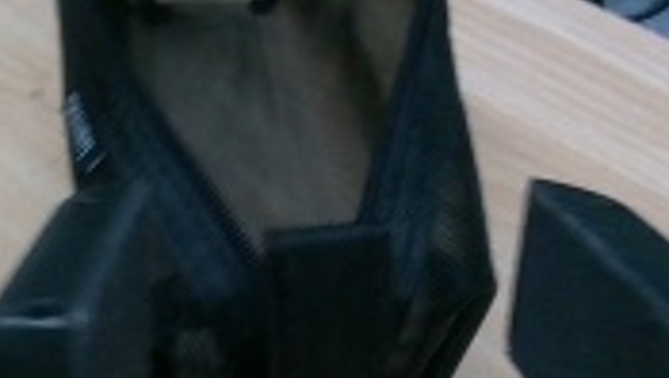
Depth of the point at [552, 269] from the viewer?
0.09 m.

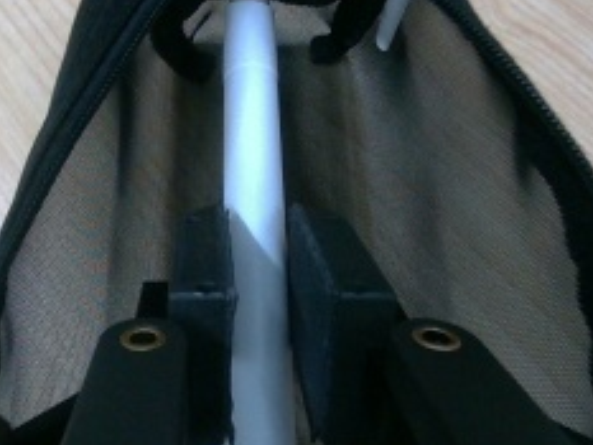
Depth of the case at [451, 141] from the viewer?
0.17 m.

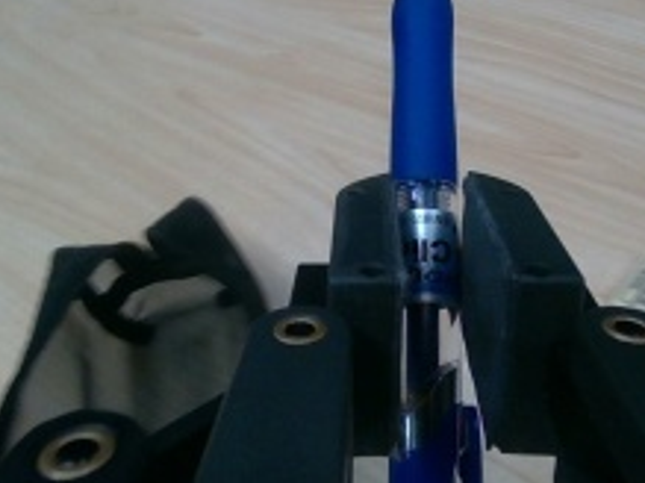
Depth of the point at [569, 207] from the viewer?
0.30 m.

